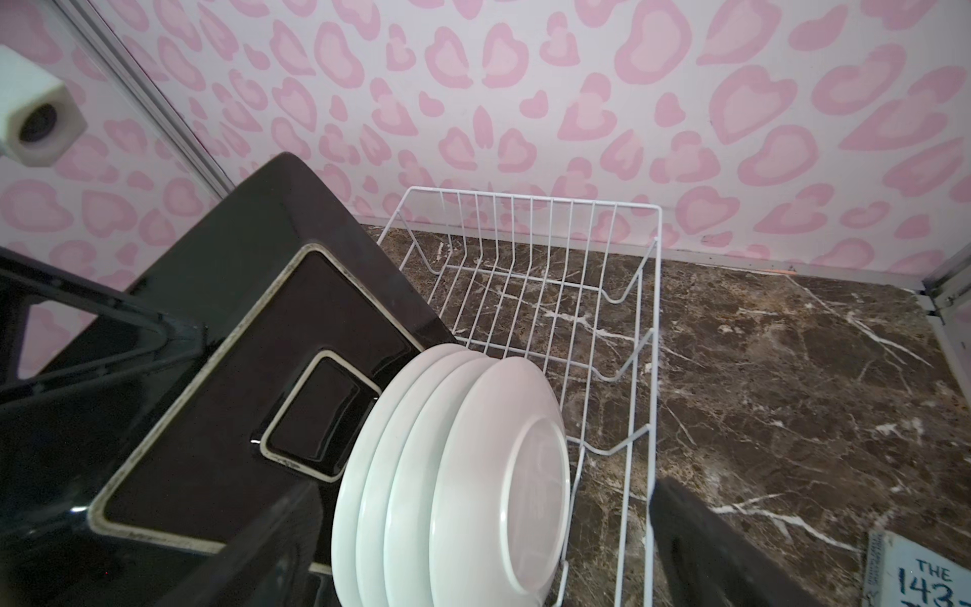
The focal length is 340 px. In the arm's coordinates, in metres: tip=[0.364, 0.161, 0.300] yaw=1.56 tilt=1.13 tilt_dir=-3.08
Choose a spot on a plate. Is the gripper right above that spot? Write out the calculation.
Plate: pixel (412, 487)
Spot straight below the gripper: (517, 545)
Offset right in the picture ≈ -0.059 m
Offset up in the picture ≈ 0.026 m
Picture right, in the arm's axes = (cos(yaw), sin(yaw)) = (cos(1.56), sin(1.56)) = (0.011, 1.000)
Picture up, in the arm's axes = (-sin(yaw), cos(yaw)) = (-1.000, 0.011)
Move = offset right × picture right + offset up × picture up = -0.059 × (0.011, 1.000) + 0.026 × (-1.000, 0.011) = (-0.027, -0.059) m
Goal = tip + move = (0.364, 0.161) + (-0.027, -0.059) = (0.337, 0.102) m
Length of the move = √((-0.027)² + (-0.059)²) = 0.065 m
Lined up (within 0.02 m)? 0.065 ≥ 0.02, so no
